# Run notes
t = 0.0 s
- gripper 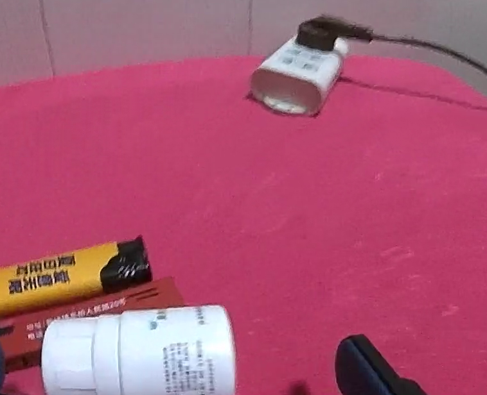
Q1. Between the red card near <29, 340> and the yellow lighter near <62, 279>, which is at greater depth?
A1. the yellow lighter

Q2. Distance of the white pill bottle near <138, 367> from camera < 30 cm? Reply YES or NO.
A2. YES

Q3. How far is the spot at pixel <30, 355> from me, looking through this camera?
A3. roughly 12.6 cm

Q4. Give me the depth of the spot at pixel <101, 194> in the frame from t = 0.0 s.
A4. roughly 21.3 cm

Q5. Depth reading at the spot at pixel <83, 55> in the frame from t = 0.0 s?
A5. roughly 33.7 cm

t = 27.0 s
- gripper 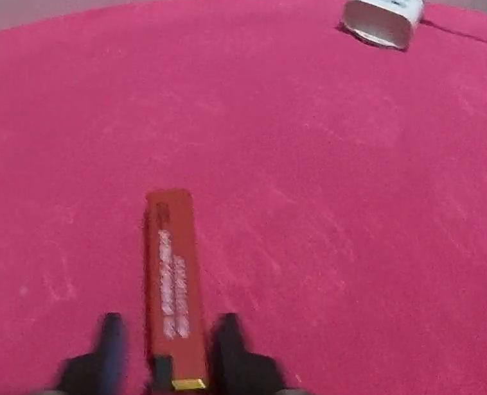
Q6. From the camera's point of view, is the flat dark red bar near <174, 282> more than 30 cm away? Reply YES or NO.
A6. NO

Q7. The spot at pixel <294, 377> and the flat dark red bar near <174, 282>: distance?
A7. roughly 5.1 cm

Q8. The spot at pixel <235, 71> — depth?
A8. roughly 24.3 cm

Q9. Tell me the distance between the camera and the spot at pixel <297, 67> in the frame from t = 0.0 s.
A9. roughly 29.2 cm

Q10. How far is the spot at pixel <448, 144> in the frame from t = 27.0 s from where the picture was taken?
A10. roughly 20.0 cm

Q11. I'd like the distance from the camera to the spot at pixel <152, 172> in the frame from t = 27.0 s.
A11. roughly 18.0 cm

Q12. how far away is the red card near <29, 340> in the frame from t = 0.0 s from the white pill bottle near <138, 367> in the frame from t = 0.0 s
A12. roughly 5.6 cm

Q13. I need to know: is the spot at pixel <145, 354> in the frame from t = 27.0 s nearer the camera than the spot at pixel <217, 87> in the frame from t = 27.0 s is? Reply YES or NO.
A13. YES

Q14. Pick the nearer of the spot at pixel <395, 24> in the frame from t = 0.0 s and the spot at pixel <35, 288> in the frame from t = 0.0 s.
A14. the spot at pixel <35, 288> in the frame from t = 0.0 s

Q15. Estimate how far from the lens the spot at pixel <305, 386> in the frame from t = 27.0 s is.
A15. roughly 11.6 cm

